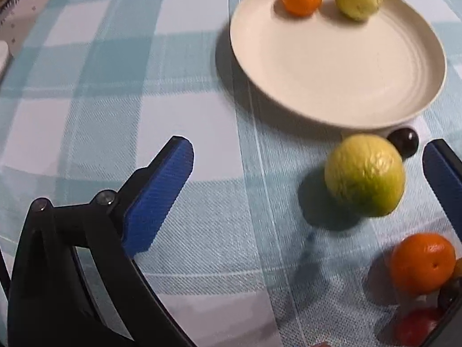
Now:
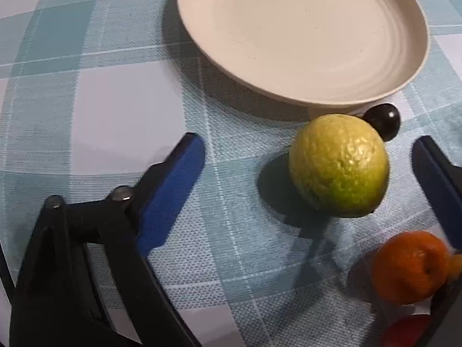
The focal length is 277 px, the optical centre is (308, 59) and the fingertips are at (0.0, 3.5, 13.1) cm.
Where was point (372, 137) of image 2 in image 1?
[391, 152]
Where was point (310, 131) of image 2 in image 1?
[342, 147]
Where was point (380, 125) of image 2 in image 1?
[401, 144]
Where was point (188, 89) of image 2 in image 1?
[241, 115]
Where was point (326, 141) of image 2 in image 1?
[354, 154]
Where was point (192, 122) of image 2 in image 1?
[244, 142]
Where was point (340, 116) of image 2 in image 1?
[366, 135]
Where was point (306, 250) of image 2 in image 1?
[335, 247]
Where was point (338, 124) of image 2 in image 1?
[363, 141]
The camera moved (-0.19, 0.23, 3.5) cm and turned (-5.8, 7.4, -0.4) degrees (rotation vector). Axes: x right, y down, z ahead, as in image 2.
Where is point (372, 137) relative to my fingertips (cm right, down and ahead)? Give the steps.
Match in image 1: (391, 152)
Lens distortion: too large to triangulate
Estimated depth ~ 11.6 cm
Right of the camera ~ 2.8 cm
Down from the camera ~ 3.5 cm
From the fingertips = (right, down, depth) - fingertips = (2.8, 3.5, 11.6) - (0.0, 3.5, 13.1) = (2.8, 0.0, -1.5) cm
Would closing now pinch that exact spot? maybe
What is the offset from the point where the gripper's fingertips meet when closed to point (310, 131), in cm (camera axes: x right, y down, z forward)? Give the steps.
Match in image 1: (342, 147)
Lens distortion: too large to triangulate
Estimated depth ~ 11.7 cm
Right of the camera = (x - centre x) * depth / focal length = (310 - 308) * 11.7 / 277 = 0.1 cm
Down from the camera = (y - centre y) * depth / focal length = (131 - 59) * 11.7 / 277 = 3.0 cm
From the fingertips = (right, down, depth) - fingertips = (0.1, 3.0, 11.7) - (0.0, 3.5, 13.1) = (0.1, -0.5, -1.4) cm
Would closing now pinch that exact spot? yes
